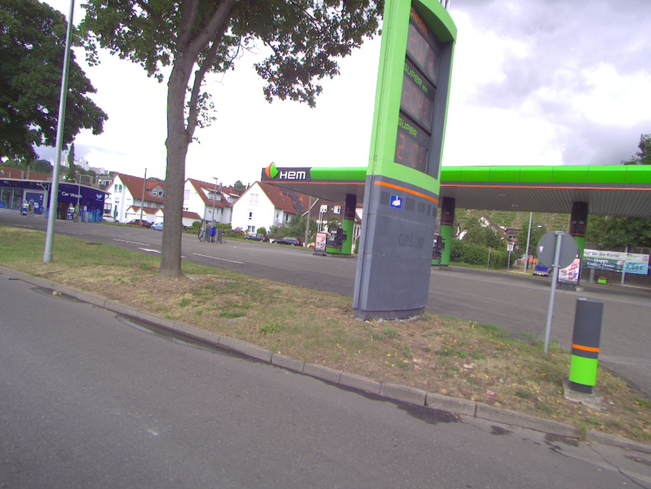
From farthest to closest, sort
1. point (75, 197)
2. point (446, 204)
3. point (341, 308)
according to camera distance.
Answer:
point (75, 197)
point (446, 204)
point (341, 308)

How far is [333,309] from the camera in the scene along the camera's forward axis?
7133mm

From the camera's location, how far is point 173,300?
7.43 meters

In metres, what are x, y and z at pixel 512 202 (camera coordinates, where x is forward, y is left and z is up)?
(24.02, -11.46, 2.48)

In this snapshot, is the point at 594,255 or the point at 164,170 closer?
the point at 164,170

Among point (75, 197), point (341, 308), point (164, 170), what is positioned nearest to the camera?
point (341, 308)

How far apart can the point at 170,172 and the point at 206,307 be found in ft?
10.9

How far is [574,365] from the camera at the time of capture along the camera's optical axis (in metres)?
5.55

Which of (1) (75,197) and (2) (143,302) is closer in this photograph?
(2) (143,302)

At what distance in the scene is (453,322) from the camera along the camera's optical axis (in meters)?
7.38

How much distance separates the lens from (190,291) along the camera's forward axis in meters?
8.03

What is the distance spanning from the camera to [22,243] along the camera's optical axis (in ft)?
49.1

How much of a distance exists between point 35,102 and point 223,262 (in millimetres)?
11154

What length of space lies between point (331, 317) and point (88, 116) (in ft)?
66.6

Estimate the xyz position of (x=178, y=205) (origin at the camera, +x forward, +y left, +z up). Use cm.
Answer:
(892, 317, 80)

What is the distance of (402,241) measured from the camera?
6778 mm

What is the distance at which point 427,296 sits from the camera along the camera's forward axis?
7700mm

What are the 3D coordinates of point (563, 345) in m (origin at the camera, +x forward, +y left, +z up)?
(7.29, -4.50, -1.83)

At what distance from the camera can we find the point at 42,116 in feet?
66.4

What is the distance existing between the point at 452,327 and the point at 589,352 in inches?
113

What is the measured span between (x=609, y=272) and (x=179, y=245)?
123 ft

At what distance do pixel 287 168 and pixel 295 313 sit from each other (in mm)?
21927

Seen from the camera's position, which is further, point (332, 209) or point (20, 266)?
point (332, 209)
